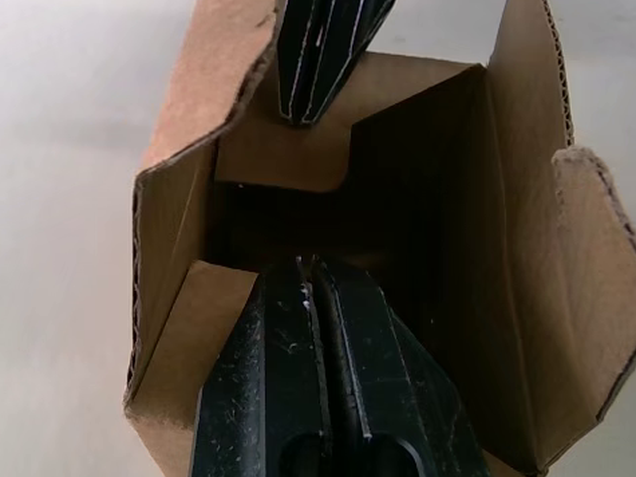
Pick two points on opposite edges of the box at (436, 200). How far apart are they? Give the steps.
Real size ≈ 5.3 cm
Edge pixels: (135, 187), (622, 209)
Size in pixels = √((622 - 135)² + (209 - 187)²) = 487 px
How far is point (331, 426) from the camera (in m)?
0.062
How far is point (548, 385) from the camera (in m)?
0.073
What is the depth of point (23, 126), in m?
0.197
